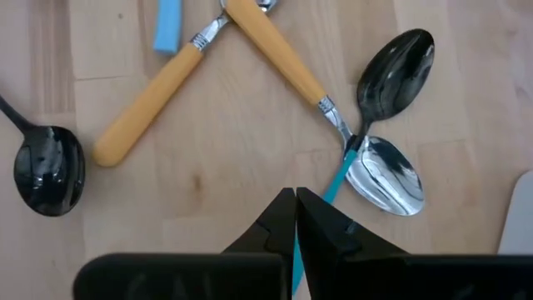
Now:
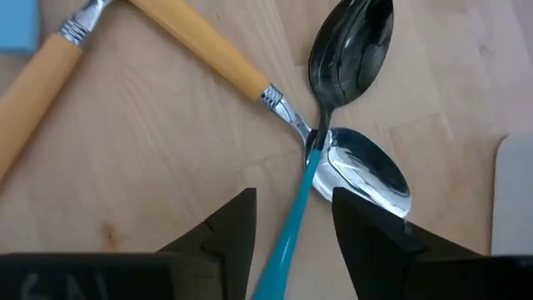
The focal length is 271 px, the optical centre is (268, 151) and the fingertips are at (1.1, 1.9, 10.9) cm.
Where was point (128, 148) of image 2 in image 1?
[219, 127]
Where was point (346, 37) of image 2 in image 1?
[389, 71]
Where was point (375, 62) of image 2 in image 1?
[411, 91]
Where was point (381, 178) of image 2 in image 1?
[401, 182]
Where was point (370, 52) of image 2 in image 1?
[407, 83]
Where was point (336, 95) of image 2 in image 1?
[376, 111]
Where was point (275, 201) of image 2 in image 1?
[315, 185]
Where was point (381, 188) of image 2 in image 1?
[400, 189]
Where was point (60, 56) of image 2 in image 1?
[189, 58]
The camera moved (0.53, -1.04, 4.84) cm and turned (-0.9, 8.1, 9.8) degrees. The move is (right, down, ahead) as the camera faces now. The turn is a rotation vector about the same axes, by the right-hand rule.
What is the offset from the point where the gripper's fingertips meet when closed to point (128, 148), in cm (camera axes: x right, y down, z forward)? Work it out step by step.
Same point in image 1: (219, 127)
Lens distortion: small
Without the rotation = (219, 127) rotated by (0.9, -8.1, -9.8) degrees = (174, 134)
Disparity in x = 174 - 128 = 46 px
Pixels from centre = 174 - 268 = -94 px
Depth = (focal length * move right - pixels from centre * move ahead) / disparity = (271 * 0.53 - (-94) * 4.84) / 46 = (143.63 - (-454.96)) / 46 = 598.59 / 46 = 13.0 cm
Right of the camera = (x - centre x) * depth / focal length = (128 - 268) * 13.0 / 271 = -6.7 cm
Down from the camera = (y - centre y) * depth / focal length = (148 - 151) * 13.0 / 271 = -0.1 cm
From the fingertips = (right, down, depth) - fingertips = (-6.7, -0.1, 13.0) - (1.1, 1.9, 10.9) = (-7.8, -2.0, 2.1) cm
Between the fingers? no
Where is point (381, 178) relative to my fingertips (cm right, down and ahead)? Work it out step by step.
Same point in image 1: (401, 182)
Lens distortion: small
Without the rotation = (401, 182) rotated by (0.9, -8.1, -9.8) degrees = (359, 157)
Disparity in x = 359 - 381 = -22 px
Pixels from centre = 359 - 268 = 91 px
Depth = (focal length * move right - pixels from centre * move ahead) / disparity = (271 * 0.53 - 91 * 4.84) / (-22) = (143.63 - 440.44) / (-22) = -296.81 / (-22) = 13.5 cm
Right of the camera = (x - centre x) * depth / focal length = (381 - 268) * 13.5 / 271 = 5.6 cm
Down from the camera = (y - centre y) * depth / focal length = (178 - 151) * 13.5 / 271 = 1.3 cm
From the fingertips = (right, down, depth) - fingertips = (5.6, 1.3, 13.5) - (1.1, 1.9, 10.9) = (4.5, -0.6, 2.6) cm
Between the fingers? no
